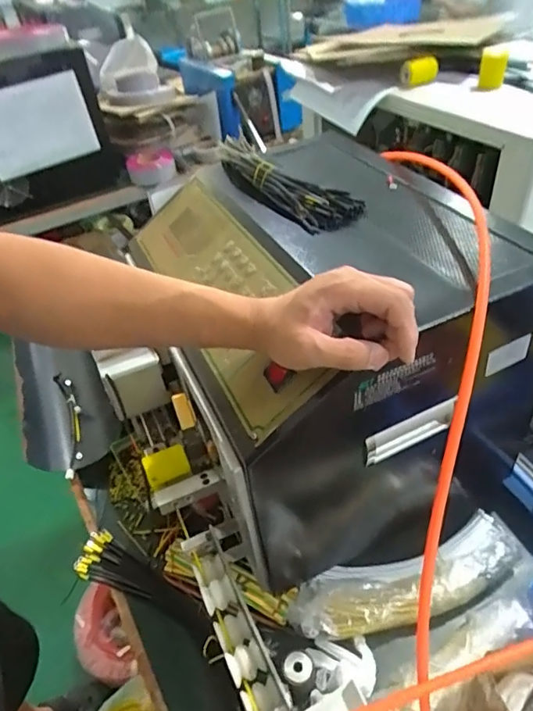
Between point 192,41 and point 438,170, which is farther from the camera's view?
point 192,41

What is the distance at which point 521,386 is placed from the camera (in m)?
0.724

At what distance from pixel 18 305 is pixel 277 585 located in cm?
42.3

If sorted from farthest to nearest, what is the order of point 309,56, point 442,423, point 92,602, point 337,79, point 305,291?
point 92,602
point 309,56
point 337,79
point 442,423
point 305,291

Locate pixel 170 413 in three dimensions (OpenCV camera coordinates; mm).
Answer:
(-135, 82, 715)

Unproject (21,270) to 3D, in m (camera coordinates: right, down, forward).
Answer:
(-0.203, -0.070, 0.422)

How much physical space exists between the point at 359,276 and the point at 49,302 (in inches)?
10.09

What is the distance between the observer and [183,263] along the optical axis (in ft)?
2.082

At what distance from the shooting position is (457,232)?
531mm

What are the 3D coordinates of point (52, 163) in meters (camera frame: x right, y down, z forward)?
(-0.648, -0.581, 1.542)

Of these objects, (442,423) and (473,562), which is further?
(473,562)

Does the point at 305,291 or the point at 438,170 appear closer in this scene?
the point at 305,291

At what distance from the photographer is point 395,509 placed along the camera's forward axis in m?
0.659

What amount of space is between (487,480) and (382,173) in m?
0.429

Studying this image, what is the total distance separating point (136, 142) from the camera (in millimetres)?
1770

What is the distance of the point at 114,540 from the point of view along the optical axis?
0.695 m

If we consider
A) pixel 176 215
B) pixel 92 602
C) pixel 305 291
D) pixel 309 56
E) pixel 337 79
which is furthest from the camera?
pixel 92 602

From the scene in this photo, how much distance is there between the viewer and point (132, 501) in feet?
2.426

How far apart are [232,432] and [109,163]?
144.6 centimetres

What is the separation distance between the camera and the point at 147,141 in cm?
175.7

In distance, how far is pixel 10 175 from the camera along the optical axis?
1488mm

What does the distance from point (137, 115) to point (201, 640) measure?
67.72 inches

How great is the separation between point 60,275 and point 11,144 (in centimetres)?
129.7
